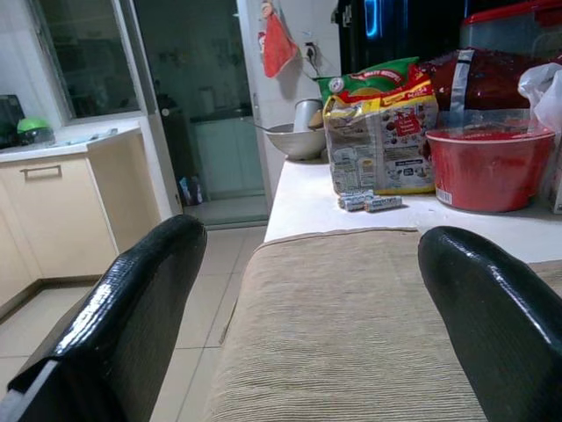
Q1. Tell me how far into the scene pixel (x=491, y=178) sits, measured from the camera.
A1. ~36.6 cm.

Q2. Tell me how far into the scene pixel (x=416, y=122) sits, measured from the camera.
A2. ~43.2 cm.

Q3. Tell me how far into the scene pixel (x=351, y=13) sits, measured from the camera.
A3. ~55.6 cm.

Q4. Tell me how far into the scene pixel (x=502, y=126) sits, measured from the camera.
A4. ~40.0 cm.

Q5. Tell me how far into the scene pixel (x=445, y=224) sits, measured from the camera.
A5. ~37.6 cm.

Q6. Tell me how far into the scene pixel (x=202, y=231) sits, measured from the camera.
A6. ~10.2 cm.

